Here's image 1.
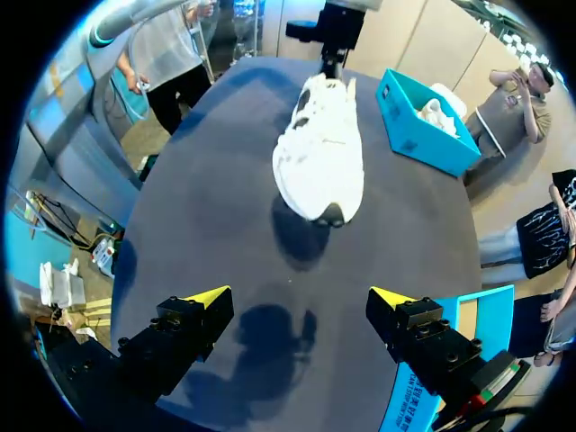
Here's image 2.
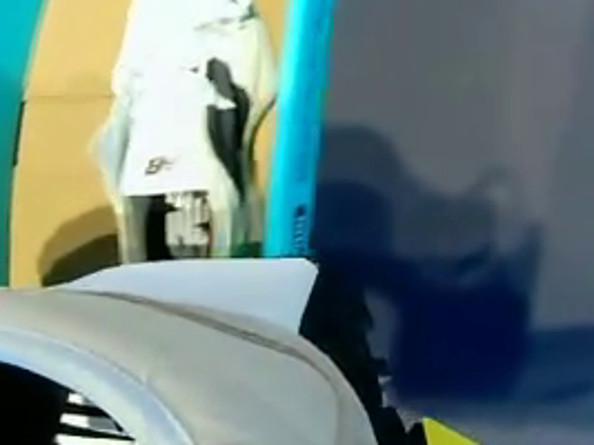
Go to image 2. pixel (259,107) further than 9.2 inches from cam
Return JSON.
{"answer": true}
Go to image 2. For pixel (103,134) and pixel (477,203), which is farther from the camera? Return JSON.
{"answer": "pixel (477,203)"}
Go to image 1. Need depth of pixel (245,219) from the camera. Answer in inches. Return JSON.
{"answer_in": 13.9}
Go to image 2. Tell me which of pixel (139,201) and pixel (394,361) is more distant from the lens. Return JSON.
{"answer": "pixel (394,361)"}
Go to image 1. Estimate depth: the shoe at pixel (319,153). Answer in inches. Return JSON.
{"answer_in": 7.5}
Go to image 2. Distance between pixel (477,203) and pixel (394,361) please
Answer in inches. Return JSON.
{"answer_in": 5.7}
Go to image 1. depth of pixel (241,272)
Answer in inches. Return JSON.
{"answer_in": 12.4}
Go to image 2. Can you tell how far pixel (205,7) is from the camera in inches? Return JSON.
{"answer_in": 11.5}
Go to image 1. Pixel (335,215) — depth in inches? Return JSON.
{"answer_in": 7.1}
